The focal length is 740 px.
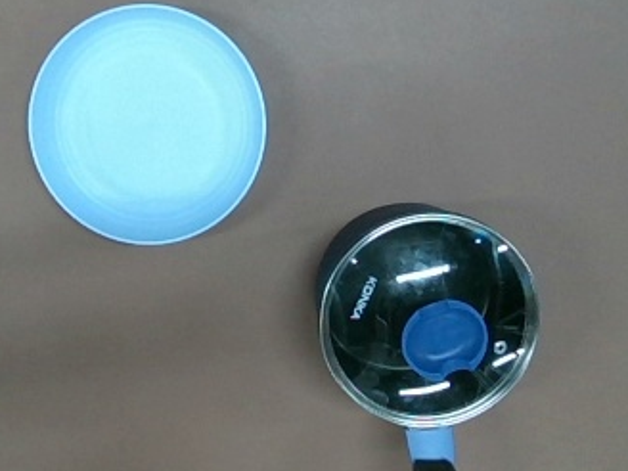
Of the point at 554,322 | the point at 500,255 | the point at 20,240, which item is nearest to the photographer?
the point at 500,255

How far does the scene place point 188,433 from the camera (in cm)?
68.2

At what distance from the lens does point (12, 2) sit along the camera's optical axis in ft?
1.97

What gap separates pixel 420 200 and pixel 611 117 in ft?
0.59

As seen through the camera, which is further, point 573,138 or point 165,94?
point 573,138

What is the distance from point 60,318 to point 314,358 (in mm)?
233

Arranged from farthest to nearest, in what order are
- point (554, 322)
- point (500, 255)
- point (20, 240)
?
point (554, 322) → point (20, 240) → point (500, 255)

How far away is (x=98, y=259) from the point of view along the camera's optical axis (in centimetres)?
64.7

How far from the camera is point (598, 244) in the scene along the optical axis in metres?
0.68

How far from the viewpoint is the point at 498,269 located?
599 millimetres

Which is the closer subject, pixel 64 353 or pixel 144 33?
pixel 144 33

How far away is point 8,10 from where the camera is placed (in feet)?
1.97

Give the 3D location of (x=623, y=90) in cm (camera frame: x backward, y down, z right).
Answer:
(-65.9, -12.5, 26.5)

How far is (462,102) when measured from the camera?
64.9cm

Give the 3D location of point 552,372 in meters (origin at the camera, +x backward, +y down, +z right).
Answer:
(-0.701, 0.124, 0.215)

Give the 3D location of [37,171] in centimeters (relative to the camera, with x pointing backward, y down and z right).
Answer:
(-62.7, -5.6, -24.2)

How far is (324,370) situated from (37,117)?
0.34m

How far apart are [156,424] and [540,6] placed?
0.50 meters

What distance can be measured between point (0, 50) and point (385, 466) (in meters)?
0.51

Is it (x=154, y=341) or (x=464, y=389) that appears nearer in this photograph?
(x=464, y=389)

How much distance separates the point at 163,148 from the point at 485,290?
29.0cm

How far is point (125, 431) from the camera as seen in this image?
676 millimetres

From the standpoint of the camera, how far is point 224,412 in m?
0.68
